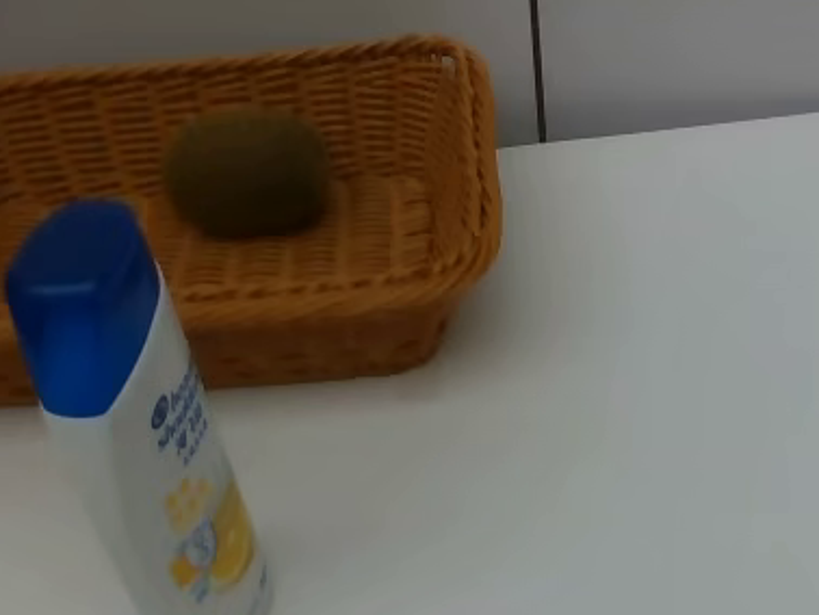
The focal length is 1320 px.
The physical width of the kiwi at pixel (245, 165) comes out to 3.1 inches.
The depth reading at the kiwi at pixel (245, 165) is 24.6 inches.
